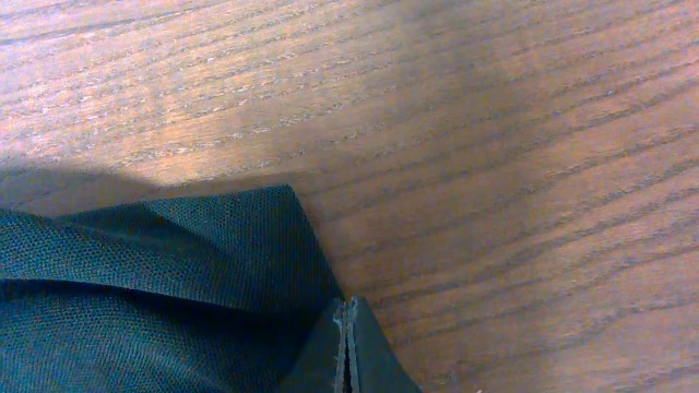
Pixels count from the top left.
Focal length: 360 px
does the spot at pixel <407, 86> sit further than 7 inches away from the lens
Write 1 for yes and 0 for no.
0
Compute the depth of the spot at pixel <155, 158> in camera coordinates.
0.111 metres
